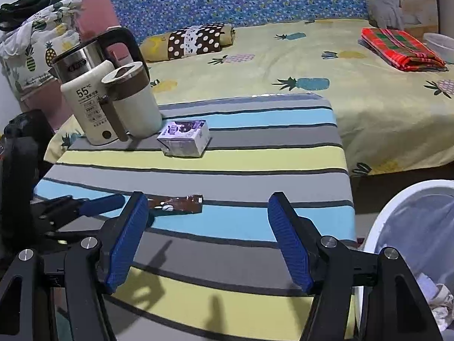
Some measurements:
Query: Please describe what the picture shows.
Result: The picture shows a robotic gripper in front of a table with a striped cloth, on which stand metal and white containers, a small carton and a brown item, with a bed behind and a white bin to the right.
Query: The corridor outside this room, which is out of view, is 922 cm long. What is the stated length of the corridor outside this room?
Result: The stated length of the corridor is 922 cm.
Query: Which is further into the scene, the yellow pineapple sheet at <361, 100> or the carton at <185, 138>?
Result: the yellow pineapple sheet
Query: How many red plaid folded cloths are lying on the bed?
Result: There is one red plaid folded cloth on the bed.
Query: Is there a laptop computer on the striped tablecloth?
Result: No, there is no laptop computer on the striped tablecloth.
